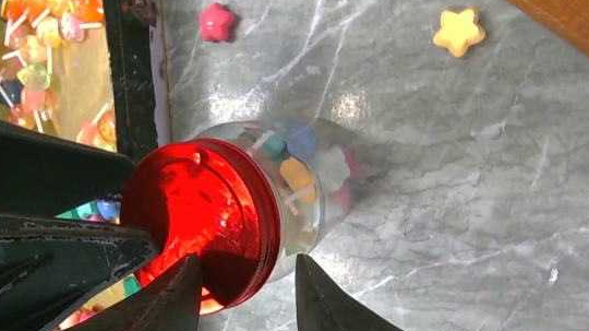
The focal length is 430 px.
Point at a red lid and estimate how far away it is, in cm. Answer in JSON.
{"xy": [204, 200], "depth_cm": 14.9}
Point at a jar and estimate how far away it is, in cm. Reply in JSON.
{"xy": [245, 197], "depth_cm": 14.1}
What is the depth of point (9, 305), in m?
0.136
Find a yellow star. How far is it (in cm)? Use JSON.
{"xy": [461, 33], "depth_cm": 21.2}
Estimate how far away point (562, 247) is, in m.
0.222
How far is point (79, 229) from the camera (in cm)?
13.6
